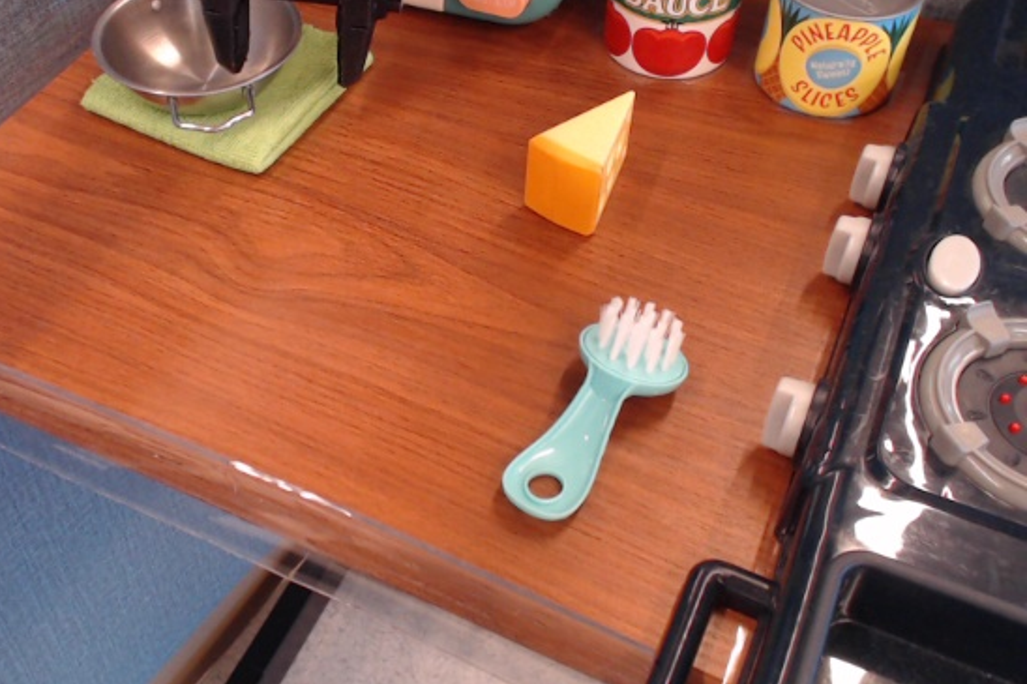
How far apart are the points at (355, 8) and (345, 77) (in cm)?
3.8
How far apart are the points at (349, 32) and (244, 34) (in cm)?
6.2
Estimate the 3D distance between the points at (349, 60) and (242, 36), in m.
0.057
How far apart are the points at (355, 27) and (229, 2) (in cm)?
5.8
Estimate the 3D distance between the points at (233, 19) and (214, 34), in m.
0.012
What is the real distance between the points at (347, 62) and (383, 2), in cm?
3.3
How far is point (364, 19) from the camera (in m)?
0.514
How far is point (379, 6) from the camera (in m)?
0.519
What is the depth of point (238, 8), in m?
0.534
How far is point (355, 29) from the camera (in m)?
0.517
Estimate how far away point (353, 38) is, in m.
0.521
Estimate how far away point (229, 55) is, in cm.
53.5
